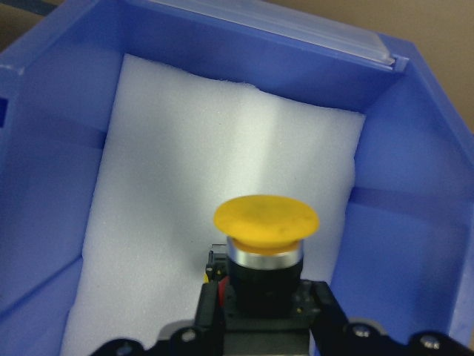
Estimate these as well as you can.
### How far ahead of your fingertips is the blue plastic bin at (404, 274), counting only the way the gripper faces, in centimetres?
approx. 1.8 cm

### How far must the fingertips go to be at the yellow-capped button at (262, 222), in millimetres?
approx. 46 mm

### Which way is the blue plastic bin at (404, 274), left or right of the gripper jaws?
right

